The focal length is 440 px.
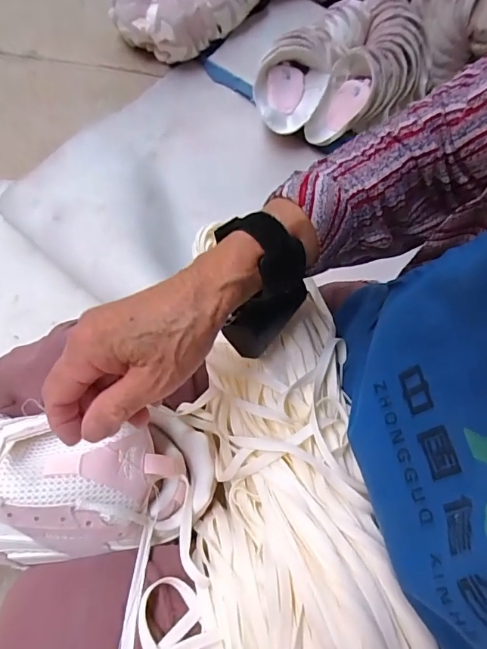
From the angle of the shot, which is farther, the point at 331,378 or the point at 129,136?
the point at 129,136

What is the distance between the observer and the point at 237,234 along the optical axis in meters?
0.277

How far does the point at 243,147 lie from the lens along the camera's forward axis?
1.138 m

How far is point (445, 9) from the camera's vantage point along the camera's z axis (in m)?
1.020

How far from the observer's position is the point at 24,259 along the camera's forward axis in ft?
2.885

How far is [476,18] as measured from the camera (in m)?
1.020

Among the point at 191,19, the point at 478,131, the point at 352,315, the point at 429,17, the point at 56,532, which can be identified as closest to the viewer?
the point at 478,131

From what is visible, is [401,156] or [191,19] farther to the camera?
[191,19]

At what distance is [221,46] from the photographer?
3.990 ft

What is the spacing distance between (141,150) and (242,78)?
38.5 centimetres

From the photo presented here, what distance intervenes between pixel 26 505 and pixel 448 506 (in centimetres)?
27.0

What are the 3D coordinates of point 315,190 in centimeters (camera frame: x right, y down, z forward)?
(4.7, -8.5, 28.2)

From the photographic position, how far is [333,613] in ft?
0.849

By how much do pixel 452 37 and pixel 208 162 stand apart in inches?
26.18

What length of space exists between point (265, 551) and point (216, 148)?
3.361 ft

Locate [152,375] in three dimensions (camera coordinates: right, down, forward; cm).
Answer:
(-5.0, 2.9, 25.2)

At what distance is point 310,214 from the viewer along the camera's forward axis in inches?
10.97

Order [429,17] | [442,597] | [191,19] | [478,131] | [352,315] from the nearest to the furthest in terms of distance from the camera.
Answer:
[442,597], [478,131], [352,315], [429,17], [191,19]

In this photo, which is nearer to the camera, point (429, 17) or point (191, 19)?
point (429, 17)

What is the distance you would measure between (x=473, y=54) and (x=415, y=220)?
3.570 feet

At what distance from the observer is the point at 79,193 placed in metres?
0.896

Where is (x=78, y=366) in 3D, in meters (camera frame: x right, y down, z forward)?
(-0.090, 0.023, 0.250)

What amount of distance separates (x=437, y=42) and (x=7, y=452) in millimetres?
1235
